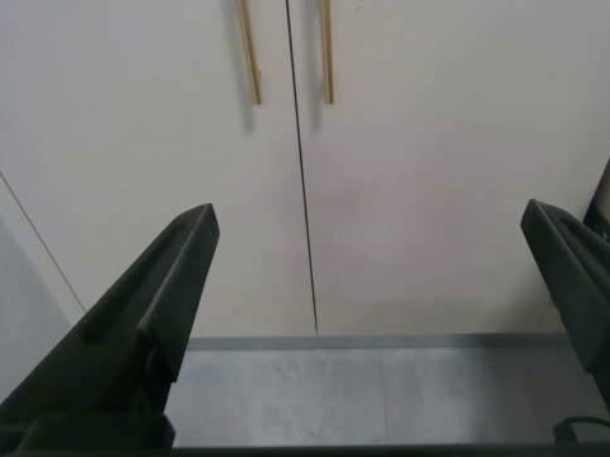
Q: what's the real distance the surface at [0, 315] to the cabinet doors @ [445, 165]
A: 25.0 inches
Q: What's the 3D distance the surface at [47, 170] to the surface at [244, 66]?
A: 11.5 inches
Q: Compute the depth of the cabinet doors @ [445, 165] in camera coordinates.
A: 20.3 inches
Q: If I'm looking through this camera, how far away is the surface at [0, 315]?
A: 23.7 inches
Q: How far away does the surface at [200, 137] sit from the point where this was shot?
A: 20.1 inches
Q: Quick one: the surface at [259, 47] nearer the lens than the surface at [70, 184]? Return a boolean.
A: True
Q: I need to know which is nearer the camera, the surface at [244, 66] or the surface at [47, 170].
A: The surface at [244, 66]
